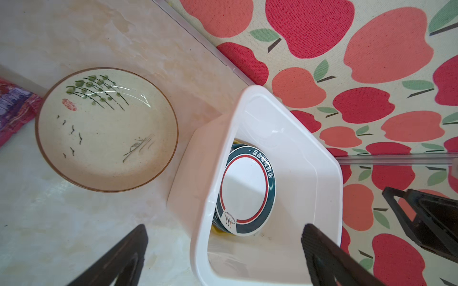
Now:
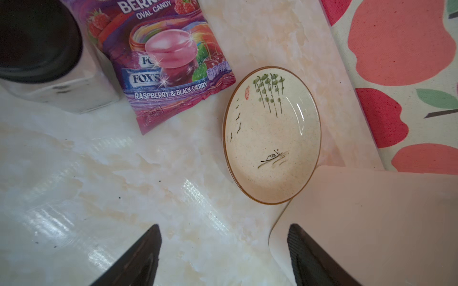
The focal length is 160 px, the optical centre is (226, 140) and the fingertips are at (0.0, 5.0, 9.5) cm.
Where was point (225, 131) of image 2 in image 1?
[51, 154]
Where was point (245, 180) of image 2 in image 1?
[108, 180]
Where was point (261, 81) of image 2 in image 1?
[81, 88]
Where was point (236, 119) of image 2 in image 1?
[70, 133]
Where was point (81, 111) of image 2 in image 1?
out of view
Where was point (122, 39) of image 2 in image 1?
out of view
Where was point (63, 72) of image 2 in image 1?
out of view
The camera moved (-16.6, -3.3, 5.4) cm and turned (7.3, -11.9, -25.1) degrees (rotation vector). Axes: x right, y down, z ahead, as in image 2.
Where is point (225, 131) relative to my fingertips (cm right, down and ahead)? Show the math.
Match in image 1: (51, 154)
Lens distortion: small
With the camera's turn undone = (51, 154) rotated by (-7.3, 11.9, 25.1) degrees = (116, 114)
Shift in x = 116 − 225 = -109 px
Pixels from centre = 116 − 226 = -110 px
Depth = (focal length × move right − pixels from centre × move ahead) ÷ shift = (160 × (-16.6) − (-110) × 5.4) ÷ (-109) = (-2656 − (-594)) ÷ (-109) = -2062 ÷ (-109) = 18.9 cm
Right of the camera = (x − centre x) × depth ÷ focal length = (225 − 226) × 18.9 ÷ 160 = -0.1 cm
Down from the camera = (y − centre y) × depth ÷ focal length = (131 − 140) × 18.9 ÷ 160 = -1.1 cm
From the fingertips = (right, down, depth) − fingertips = (-0.1, -1.1, 18.9) − (0.0, 5.0, 9.5) = (-0.1, -6.1, 9.4) cm
If I closed now, would that point be between the fingertips? no
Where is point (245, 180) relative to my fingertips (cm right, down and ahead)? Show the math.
Match in image 1: (108, 180)
Lens distortion: small
With the camera's turn undone = (108, 180) rotated by (-7.3, 11.9, 25.1) degrees = (142, 153)
Shift in x = 142 − 245 = -103 px
Pixels from centre = 142 − 226 = -84 px
Depth = (focal length × move right − pixels from centre × move ahead) ÷ shift = (160 × (-16.6) − (-84) × 5.4) ÷ (-103) = (-2656 − (-453.6)) ÷ (-103) = -2202.4 ÷ (-103) = 21.4 cm
Right of the camera ≈ 2.5 cm
Down from the camera ≈ 5.0 cm
From the fingertips = (right, down, depth) − fingertips = (2.5, 5.0, 21.4) − (0.0, 5.0, 9.5) = (2.5, 0.0, 11.9) cm
If I closed now, would that point be between the fingertips? no
